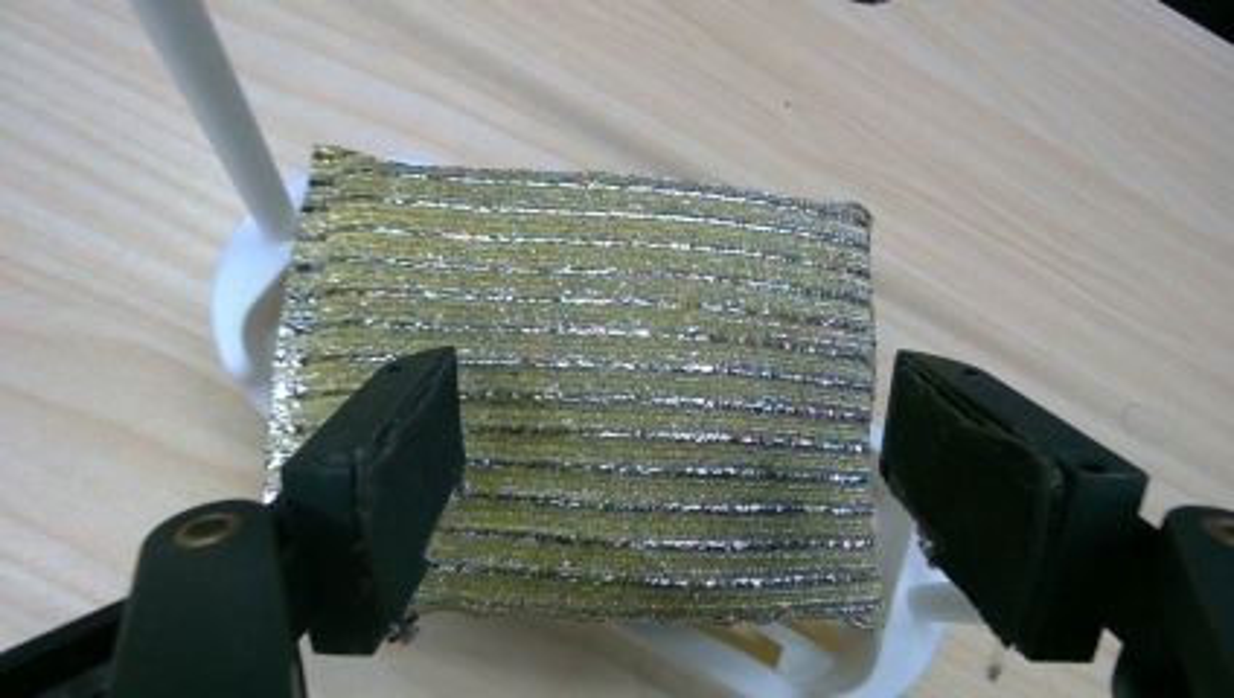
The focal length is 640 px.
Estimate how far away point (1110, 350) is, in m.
0.207
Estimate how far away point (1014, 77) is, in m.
0.245
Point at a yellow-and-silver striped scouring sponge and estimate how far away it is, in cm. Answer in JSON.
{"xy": [650, 303], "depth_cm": 12.0}
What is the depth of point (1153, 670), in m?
0.061
